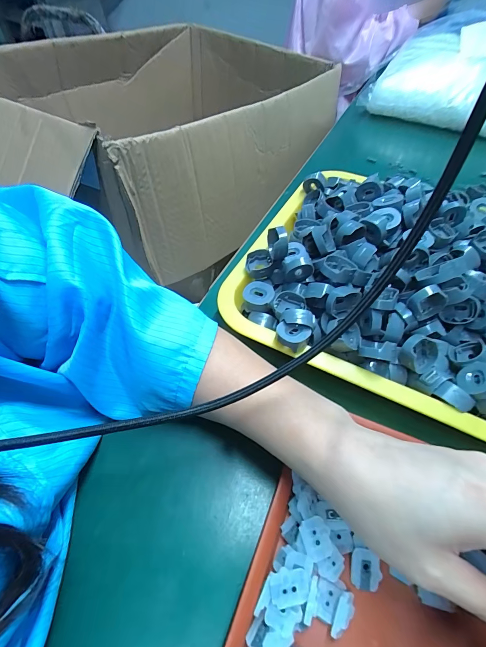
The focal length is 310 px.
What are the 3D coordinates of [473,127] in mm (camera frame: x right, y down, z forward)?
(84, -72, 114)

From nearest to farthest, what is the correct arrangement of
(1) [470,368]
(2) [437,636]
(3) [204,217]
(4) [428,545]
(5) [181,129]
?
1. (4) [428,545]
2. (2) [437,636]
3. (1) [470,368]
4. (5) [181,129]
5. (3) [204,217]

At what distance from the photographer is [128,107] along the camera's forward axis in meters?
0.94

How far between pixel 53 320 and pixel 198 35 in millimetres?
869

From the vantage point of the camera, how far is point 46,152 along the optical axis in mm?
358

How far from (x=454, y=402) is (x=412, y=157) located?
22.99 inches

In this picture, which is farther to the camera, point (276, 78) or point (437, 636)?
point (276, 78)

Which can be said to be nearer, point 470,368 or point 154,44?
point 470,368

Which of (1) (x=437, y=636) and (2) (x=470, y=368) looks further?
(2) (x=470, y=368)

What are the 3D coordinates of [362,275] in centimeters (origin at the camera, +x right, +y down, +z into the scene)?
(10.5, -4.2, 27.3)

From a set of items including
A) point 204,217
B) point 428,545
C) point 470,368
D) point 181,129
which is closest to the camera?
point 428,545

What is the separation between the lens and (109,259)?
227 mm

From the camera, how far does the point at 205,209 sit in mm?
447

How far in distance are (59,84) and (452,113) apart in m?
0.78

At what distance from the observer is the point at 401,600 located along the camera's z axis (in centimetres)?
18.4

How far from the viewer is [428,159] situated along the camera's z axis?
2.048 feet

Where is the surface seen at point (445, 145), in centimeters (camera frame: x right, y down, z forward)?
(39.2, -34.5, 60.1)

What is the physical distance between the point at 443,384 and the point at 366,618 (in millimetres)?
156

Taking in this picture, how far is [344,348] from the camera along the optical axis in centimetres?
24.7

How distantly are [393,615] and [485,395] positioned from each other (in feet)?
0.49

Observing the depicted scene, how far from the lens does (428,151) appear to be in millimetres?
609

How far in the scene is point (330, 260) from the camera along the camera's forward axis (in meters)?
0.27

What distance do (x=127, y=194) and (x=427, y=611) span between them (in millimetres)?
448
